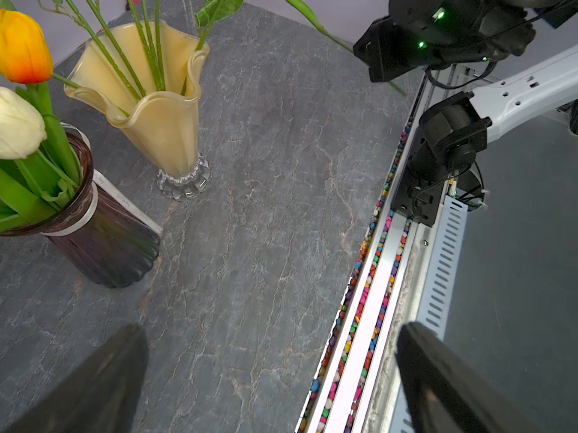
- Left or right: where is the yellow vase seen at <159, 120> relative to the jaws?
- left
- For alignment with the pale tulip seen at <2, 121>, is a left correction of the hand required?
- yes
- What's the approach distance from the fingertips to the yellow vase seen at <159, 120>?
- ~23.6cm
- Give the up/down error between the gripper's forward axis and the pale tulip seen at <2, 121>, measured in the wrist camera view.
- up 4.3cm
